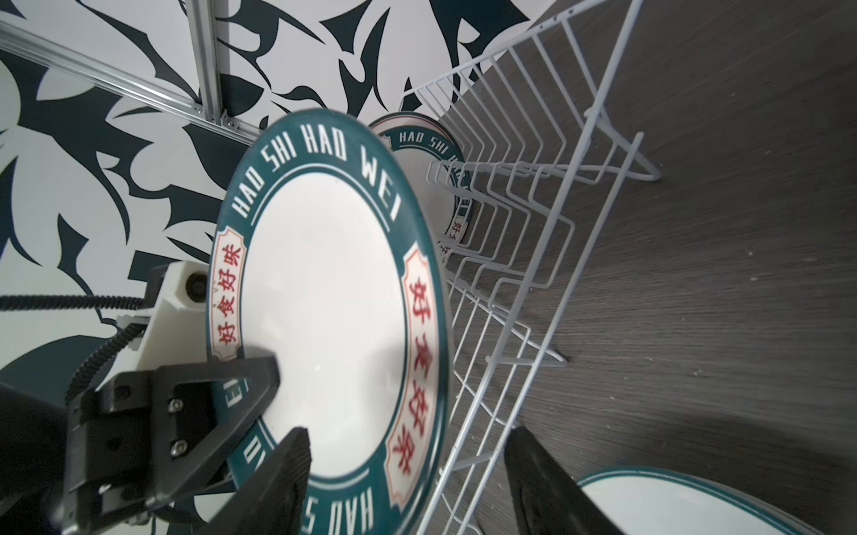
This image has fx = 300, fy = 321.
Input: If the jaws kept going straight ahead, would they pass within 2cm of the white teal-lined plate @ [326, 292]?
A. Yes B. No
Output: B
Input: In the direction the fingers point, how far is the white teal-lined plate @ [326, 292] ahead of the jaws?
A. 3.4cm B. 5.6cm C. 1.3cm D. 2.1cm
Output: B
